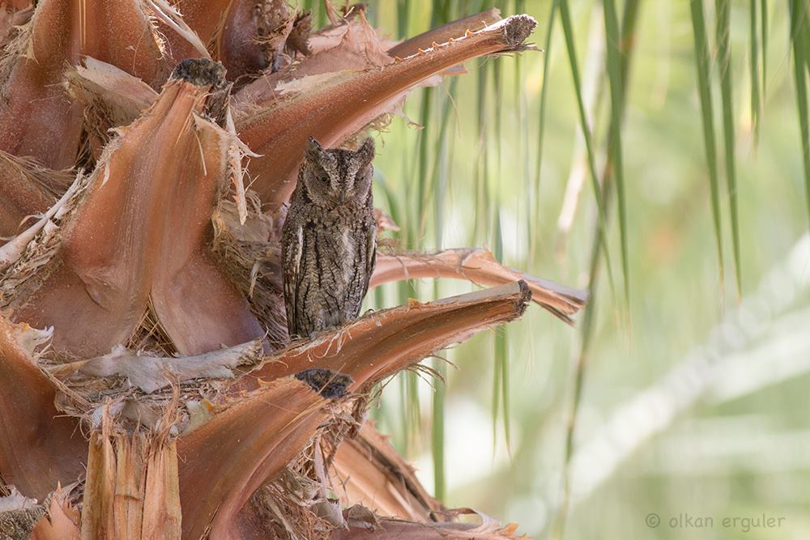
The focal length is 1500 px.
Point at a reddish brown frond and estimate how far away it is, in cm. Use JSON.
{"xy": [353, 103], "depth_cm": 125.2}
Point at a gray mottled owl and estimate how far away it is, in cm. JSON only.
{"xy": [328, 239], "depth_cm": 151.9}
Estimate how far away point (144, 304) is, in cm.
116.4
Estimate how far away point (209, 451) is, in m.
1.089
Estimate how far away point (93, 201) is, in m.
1.136
